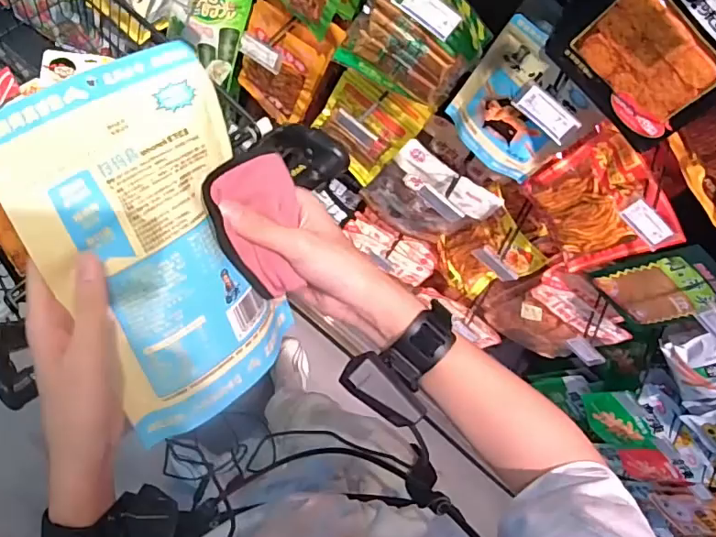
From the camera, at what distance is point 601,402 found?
1.211 m

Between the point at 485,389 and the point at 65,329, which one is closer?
the point at 65,329

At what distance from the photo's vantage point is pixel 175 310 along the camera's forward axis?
36.0cm

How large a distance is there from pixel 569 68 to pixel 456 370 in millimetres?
416

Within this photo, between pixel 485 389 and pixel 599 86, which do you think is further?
pixel 599 86

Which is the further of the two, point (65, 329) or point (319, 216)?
point (319, 216)

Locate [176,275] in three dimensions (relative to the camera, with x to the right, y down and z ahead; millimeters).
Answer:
(-118, 4, 356)

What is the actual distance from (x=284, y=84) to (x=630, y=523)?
0.937 meters

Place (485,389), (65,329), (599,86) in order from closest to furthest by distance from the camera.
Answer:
(65,329) < (485,389) < (599,86)

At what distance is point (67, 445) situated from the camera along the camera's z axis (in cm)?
28.9

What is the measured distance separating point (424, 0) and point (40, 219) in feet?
1.614

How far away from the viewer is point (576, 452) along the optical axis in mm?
409

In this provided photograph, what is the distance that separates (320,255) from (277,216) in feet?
0.144

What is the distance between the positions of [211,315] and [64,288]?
0.347 feet

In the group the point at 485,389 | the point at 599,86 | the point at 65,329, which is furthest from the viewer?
the point at 599,86

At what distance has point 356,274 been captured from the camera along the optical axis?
1.395 feet

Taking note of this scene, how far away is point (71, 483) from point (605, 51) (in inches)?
25.59

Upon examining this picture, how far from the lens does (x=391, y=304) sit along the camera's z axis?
432 mm

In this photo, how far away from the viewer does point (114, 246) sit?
330mm

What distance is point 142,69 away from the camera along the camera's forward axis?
361mm

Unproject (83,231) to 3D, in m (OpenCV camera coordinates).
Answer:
(-0.167, -0.025, 0.318)

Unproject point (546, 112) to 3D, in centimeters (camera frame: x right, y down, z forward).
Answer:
(22.6, -18.2, 62.0)

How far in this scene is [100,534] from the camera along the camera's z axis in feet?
1.026
